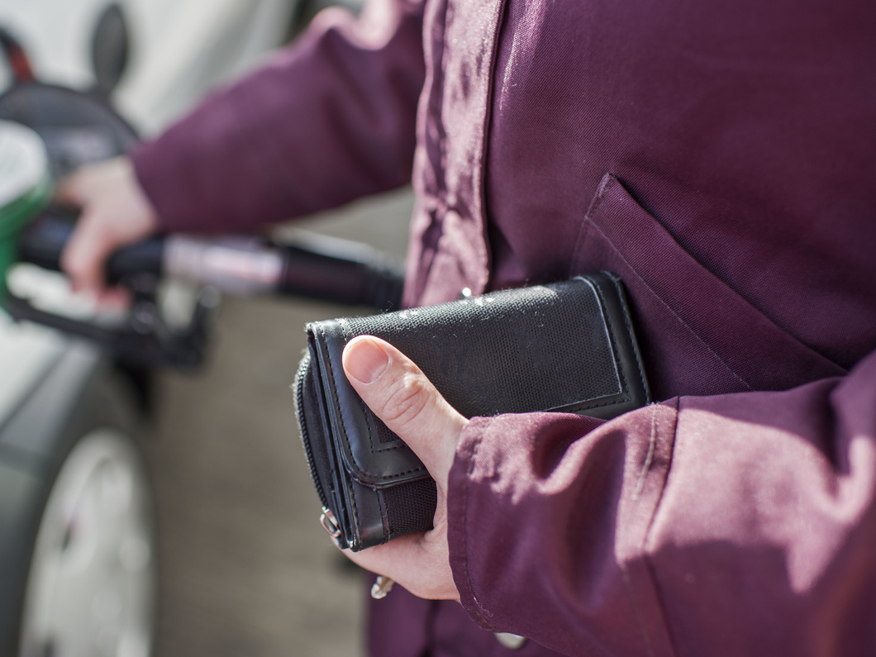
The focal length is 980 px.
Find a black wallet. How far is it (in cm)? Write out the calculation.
Position in the image: (472, 378)
Endpoints: (311, 463), (623, 307)
Size in pixels = √((623 - 311)² + (463 - 307)²) = 349 px
Real size ≈ 13.0 cm
Depth = focal length × real size / size in pixels = 980 × 13.0 / 349 = 36.5 cm
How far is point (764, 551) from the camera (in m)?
0.294
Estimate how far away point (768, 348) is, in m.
0.337
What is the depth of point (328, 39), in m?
0.521
